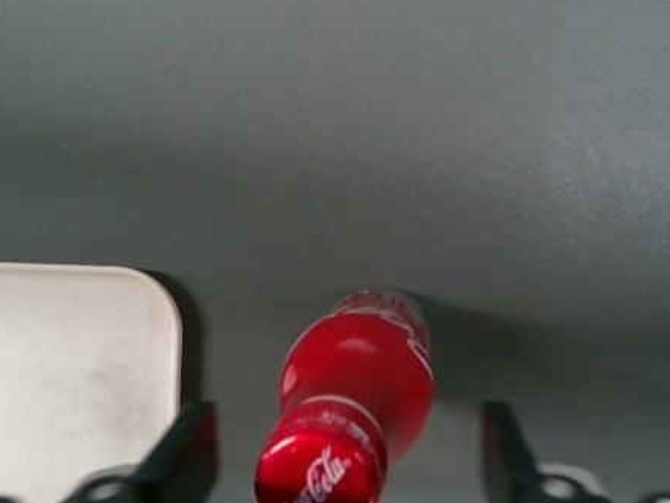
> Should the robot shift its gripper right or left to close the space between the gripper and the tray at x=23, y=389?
left
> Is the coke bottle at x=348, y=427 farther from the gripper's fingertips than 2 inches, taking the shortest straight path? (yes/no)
No.
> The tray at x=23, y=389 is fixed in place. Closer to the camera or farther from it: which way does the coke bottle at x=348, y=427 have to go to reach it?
farther
